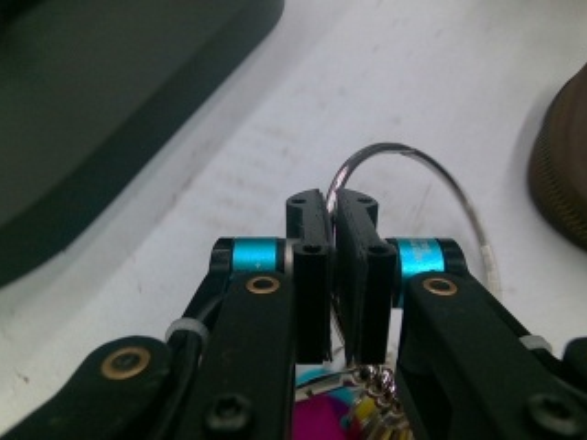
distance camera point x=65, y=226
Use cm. 15.4
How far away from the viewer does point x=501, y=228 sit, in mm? 170
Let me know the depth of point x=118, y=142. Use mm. 158
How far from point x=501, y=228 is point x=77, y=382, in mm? 167
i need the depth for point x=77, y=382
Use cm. 5.4
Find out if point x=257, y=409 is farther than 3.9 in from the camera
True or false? false
